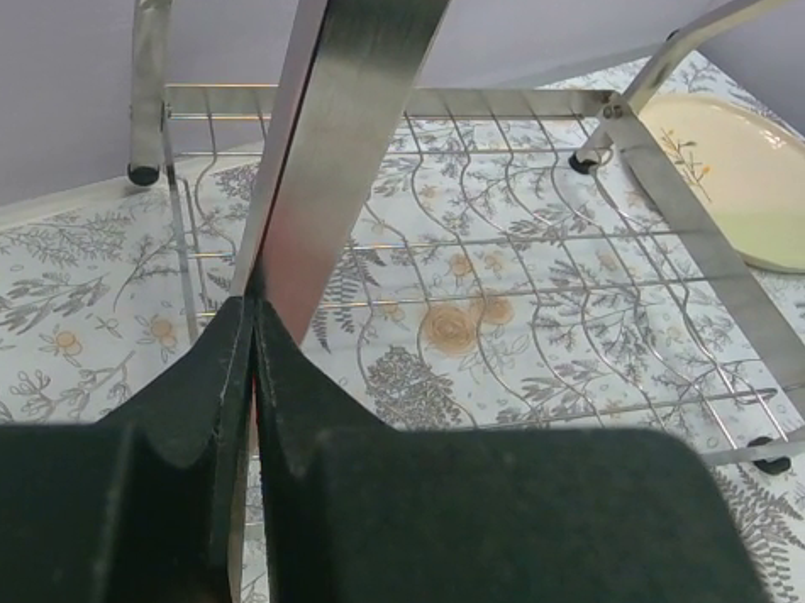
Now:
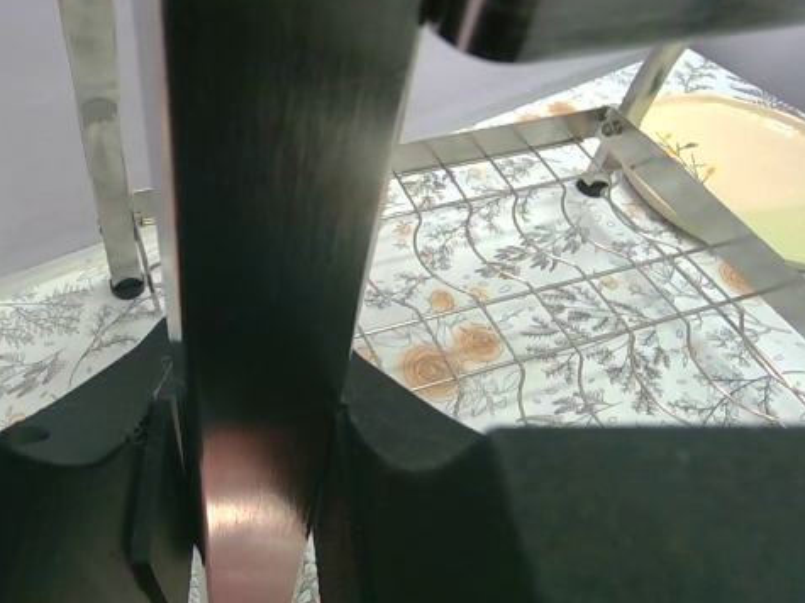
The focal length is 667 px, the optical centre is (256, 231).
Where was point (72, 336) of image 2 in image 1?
[114, 262]
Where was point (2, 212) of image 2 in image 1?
[54, 133]
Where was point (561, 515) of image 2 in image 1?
on the gripper
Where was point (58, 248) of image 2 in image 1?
[99, 173]
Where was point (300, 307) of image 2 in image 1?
moved
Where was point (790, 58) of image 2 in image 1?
[784, 71]
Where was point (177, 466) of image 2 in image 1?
on the gripper
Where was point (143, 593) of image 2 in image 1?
on the gripper
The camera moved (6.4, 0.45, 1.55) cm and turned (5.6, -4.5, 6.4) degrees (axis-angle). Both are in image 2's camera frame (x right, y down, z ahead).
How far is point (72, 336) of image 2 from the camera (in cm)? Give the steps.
In image 1: (114, 262)
Lens distortion: small
Corrected for the turn = (114, 262) rotated by (-5.6, 4.5, -6.4) degrees = (175, 340)
Shift in x = 175 - 72 = 103 px
Pixels from centre = 175 - 256 = -81 px
Depth = (focal length * move right - pixels from centre * move ahead) / shift = (667 * 6.4 - (-81) * 1.55) / 103 = (4268.8 - (-125.55)) / 103 = 4394.35 / 103 = 42.7 cm
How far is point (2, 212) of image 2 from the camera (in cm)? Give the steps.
In image 1: (54, 133)
Lens distortion: small
Corrected for the turn = (54, 133) rotated by (-5.6, 4.5, -6.4) degrees = (106, 220)
Shift in x = 106 - 2 = 104 px
Pixels from centre = 106 - 256 = -150 px
Depth = (focal length * move right - pixels from centre * move ahead) / shift = (667 * 6.4 - (-150) * 1.55) / 104 = (4268.8 - (-232.5)) / 104 = 4501.3 / 104 = 43.3 cm
